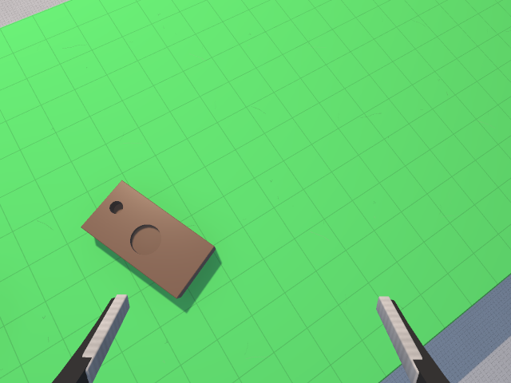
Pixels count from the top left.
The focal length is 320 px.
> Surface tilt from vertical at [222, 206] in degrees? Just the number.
90
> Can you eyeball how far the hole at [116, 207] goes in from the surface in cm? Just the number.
1.1
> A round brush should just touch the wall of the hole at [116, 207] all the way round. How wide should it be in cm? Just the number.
1.2
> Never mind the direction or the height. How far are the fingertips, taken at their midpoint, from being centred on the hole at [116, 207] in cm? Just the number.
13.3
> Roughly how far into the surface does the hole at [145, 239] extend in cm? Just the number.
0.5
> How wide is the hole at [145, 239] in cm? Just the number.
2.6
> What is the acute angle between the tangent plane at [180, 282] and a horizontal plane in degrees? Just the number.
1
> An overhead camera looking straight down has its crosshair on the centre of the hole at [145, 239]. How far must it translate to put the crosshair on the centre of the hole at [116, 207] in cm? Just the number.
4.0
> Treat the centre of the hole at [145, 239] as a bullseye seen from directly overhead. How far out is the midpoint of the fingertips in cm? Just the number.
9.4
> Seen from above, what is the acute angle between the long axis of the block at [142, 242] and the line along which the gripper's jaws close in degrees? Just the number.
34
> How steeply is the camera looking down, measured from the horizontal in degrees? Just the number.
74
